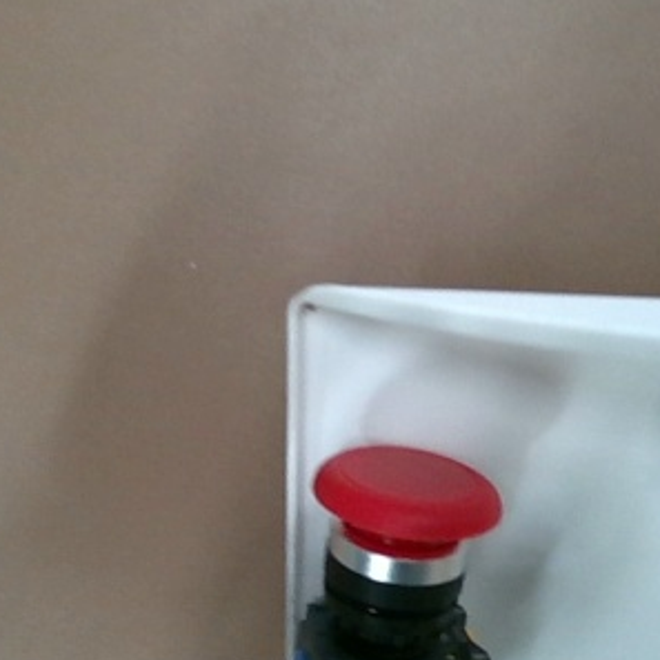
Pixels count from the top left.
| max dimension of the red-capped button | 4 centimetres. |
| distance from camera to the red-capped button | 16 centimetres. |
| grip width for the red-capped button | 2 centimetres. |
